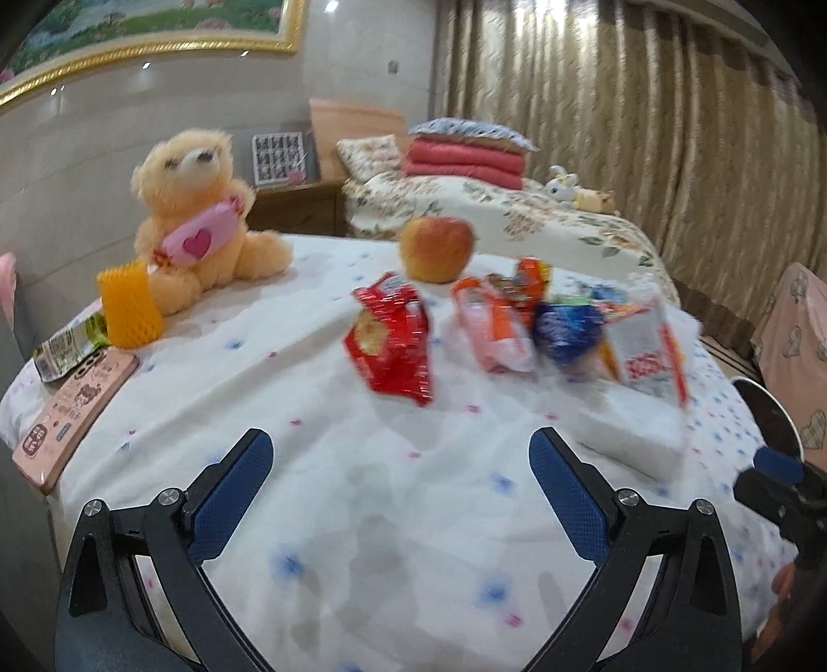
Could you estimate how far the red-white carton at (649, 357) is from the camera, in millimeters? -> ~177 mm.
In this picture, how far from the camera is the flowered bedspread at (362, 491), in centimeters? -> ~15.1 cm.
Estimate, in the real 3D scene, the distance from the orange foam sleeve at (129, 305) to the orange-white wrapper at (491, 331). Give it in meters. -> ~0.317 m.
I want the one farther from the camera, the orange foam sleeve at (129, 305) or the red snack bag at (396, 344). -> The orange foam sleeve.
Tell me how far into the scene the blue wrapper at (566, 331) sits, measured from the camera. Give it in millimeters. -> ~220 mm.
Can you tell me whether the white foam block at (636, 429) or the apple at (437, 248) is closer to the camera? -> The white foam block.
